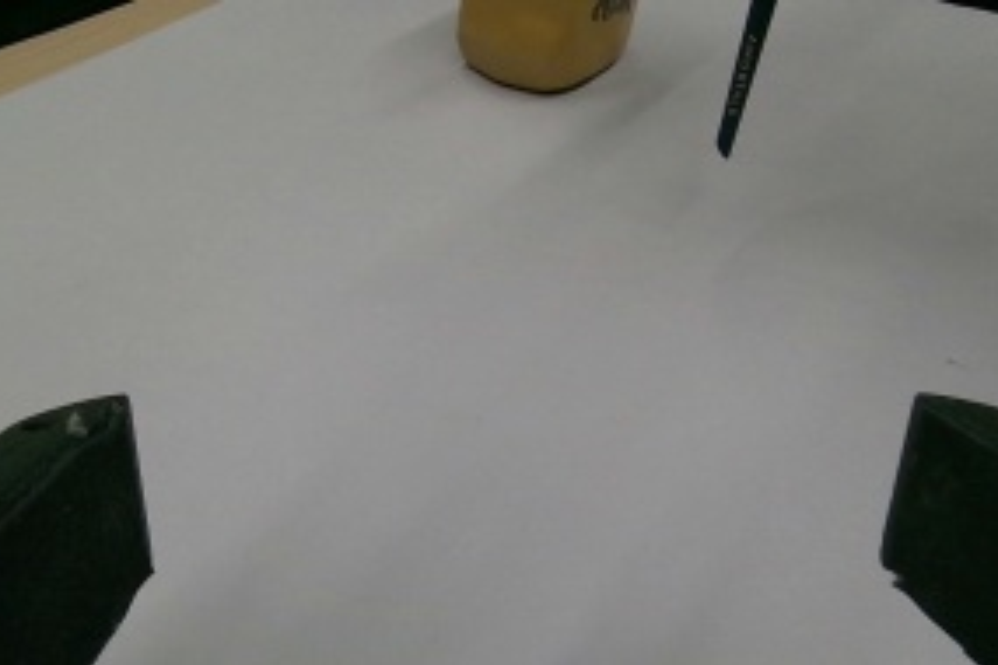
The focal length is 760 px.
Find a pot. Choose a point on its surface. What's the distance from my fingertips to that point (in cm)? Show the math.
Where the fingertips would meet: at (527, 470), depth ~ 11.4 cm
Pot: at (544, 40), depth ~ 31.4 cm
Forward = object depth - fingertip depth = 31.4 - 11.4 = 20.0 cm
Right of the fingertips ~ 2.4 cm
Down from the fingertips ~ -16.5 cm
Total distance = sqrt(forward**2 + right**2 + down**2) = sqrt(20.0**2 + 2.4**2 + (-16.5)**2) = 26.0 cm
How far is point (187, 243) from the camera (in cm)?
26.6
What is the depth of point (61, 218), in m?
0.277
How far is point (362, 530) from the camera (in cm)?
19.0
